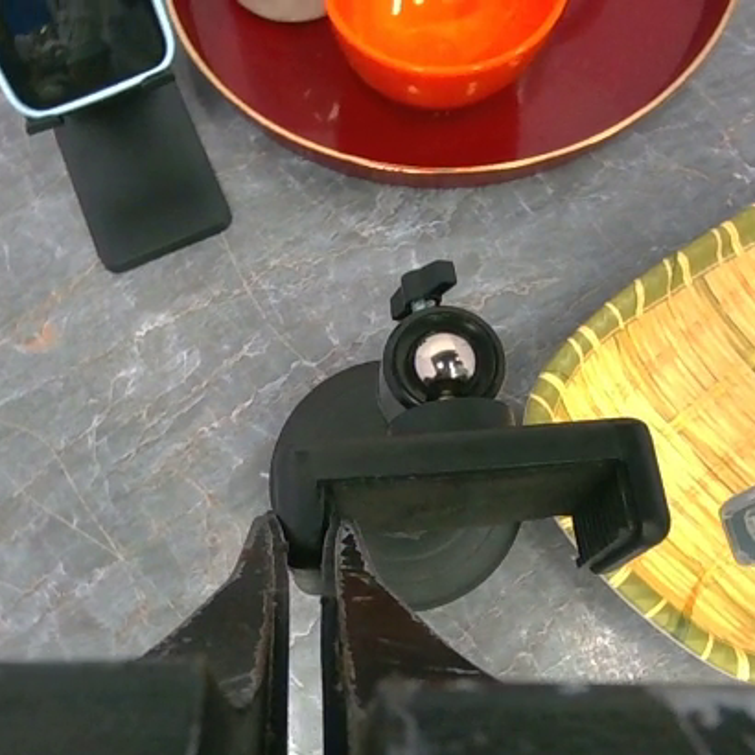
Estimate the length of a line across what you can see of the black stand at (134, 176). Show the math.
True span ≈ 6.9 cm
Opposite edges: (78, 200), (203, 148)
Span in pixels = √((203 − 78)² + (200 − 148)²) = 135 px
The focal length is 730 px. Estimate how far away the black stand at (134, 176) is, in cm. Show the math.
Distance = focal length × true span / span in pixels = 730 × 6.9 / 135 = 37.3 cm
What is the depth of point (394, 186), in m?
0.36
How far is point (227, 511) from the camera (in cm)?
33.2
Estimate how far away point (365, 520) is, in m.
0.15
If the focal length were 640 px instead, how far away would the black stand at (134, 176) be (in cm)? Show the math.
Distance = focal length × true span / span in pixels = 640 × 6.9 / 135 = 32.7 cm
